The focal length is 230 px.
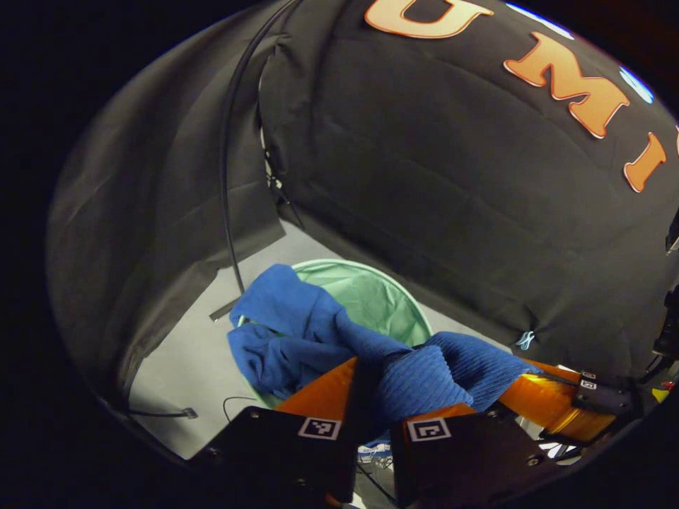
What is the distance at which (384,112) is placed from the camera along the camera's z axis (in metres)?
0.505

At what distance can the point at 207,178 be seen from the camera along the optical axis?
617mm

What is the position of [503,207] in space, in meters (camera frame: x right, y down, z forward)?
(0.474, -0.164, 0.522)

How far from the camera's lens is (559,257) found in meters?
0.497

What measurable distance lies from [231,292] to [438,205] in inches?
32.03

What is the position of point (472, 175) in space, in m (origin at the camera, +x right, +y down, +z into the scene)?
(0.359, -0.256, 0.513)

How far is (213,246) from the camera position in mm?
792

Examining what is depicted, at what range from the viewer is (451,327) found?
912mm

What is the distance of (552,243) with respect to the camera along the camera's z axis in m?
0.489

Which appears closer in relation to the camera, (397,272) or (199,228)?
(199,228)

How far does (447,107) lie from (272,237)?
854 millimetres

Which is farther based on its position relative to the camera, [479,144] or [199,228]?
[199,228]

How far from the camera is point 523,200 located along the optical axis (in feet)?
1.548

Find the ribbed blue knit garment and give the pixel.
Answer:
[417, 375]

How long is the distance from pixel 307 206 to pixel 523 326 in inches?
48.11

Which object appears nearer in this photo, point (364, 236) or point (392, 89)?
point (392, 89)

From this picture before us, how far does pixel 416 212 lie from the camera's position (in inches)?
27.22

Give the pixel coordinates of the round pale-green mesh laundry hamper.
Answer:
[382, 297]

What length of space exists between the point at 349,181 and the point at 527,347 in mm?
1284
